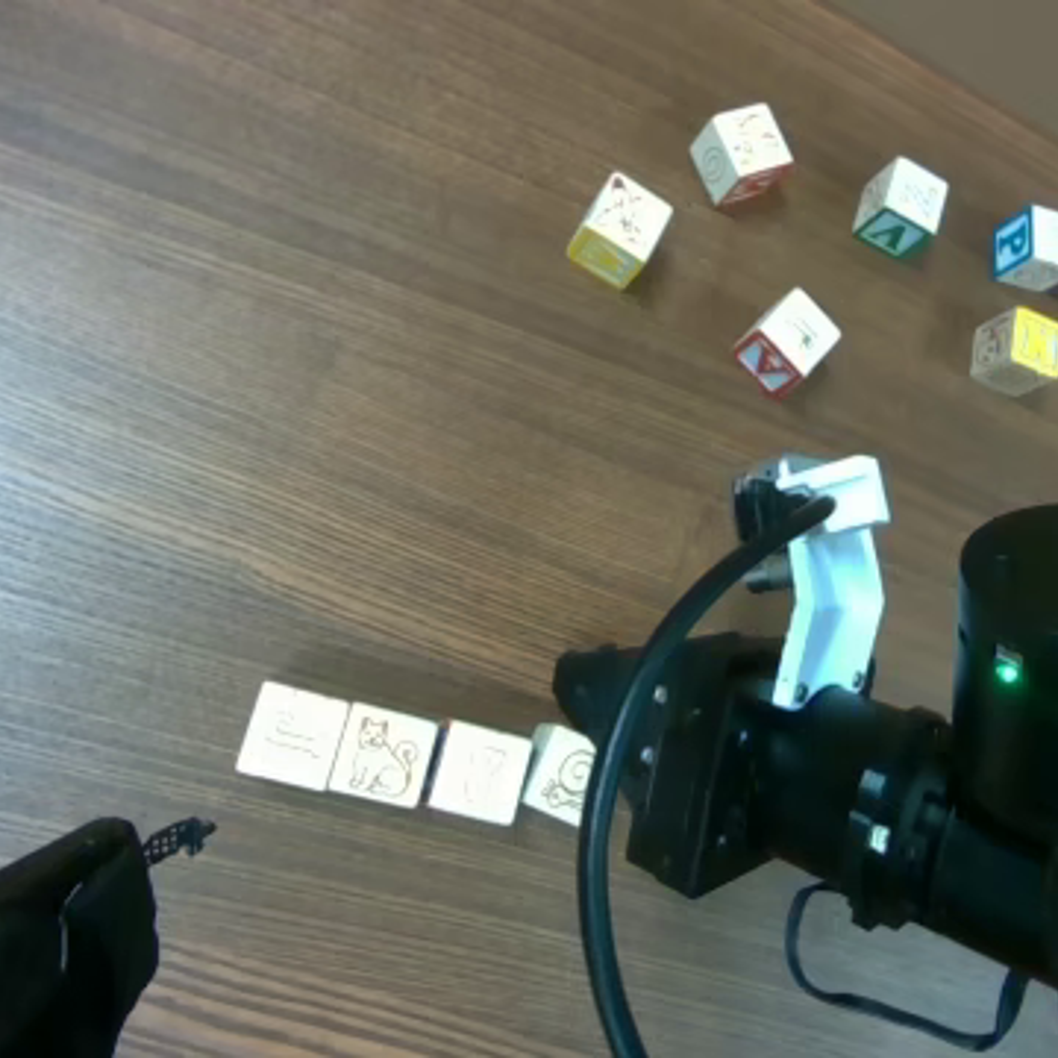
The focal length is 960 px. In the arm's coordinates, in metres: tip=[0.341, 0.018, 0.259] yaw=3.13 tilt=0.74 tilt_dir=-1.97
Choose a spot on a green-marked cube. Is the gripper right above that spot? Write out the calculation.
Green-marked cube: pixel (900, 204)
Going straight down, the gripper lands at: (381, 777)
Offset right in the picture ~ 0.220 m
Offset up in the picture ~ 0.259 m
Picture right, in the arm's axes = (cos(yaw), sin(yaw)) = (cos(3.13), sin(3.13)) = (-1.000, 0.012)
Picture up, in the arm's axes = (-sin(yaw), cos(yaw)) = (-0.012, -1.000)
Move = offset right * picture right + offset up * picture up = 0.220 * (-1.000, 0.012) + 0.259 * (-0.012, -1.000) = (-0.223, -0.256) m
Goal = tip + move = (0.341, 0.018) + (-0.223, -0.256) = (0.118, -0.238) m
Distance to move = sqrt((-0.223)**2 + (-0.256)**2) = 0.340 m
Lined up (within 0.02 m)? 0.340 >= 0.02, so no
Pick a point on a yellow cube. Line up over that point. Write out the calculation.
Yellow cube: pixel (1018, 339)
Going straight down, the gripper lands at: (381, 777)
Offset right in the picture ~ 0.283 m
Offset up in the picture ~ 0.201 m
Picture right, in the arm's axes = (cos(yaw), sin(yaw)) = (cos(3.13), sin(3.13)) = (-1.000, 0.012)
Picture up, in the arm's axes = (-sin(yaw), cos(yaw)) = (-0.012, -1.000)
Move = offset right * picture right + offset up * picture up = 0.283 * (-1.000, 0.012) + 0.201 * (-0.012, -1.000) = (-0.285, -0.198) m
Goal = tip + move = (0.341, 0.018) + (-0.285, -0.198) = (0.056, -0.180) m
Distance to move = sqrt((-0.285)**2 + (-0.198)**2) = 0.347 m
Lined up already (within 0.02 m)? 0.347 >= 0.02, so no
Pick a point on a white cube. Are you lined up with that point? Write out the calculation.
White cube: pixel (745, 160)
Going straight down, the gripper lands at: (381, 777)
Offset right in the picture ~ 0.138 m
Offset up in the picture ~ 0.262 m
Picture right, in the arm's axes = (cos(yaw), sin(yaw)) = (cos(3.13), sin(3.13)) = (-1.000, 0.012)
Picture up, in the arm's axes = (-sin(yaw), cos(yaw)) = (-0.012, -1.000)
Move = offset right * picture right + offset up * picture up = 0.138 * (-1.000, 0.012) + 0.262 * (-0.012, -1.000) = (-0.141, -0.260) m
Goal = tip + move = (0.341, 0.018) + (-0.141, -0.260) = (0.200, -0.242) m
Distance to move = sqrt((-0.141)**2 + (-0.260)**2) = 0.296 m
Lined up (within 0.02 m)? 0.296 >= 0.02, so no
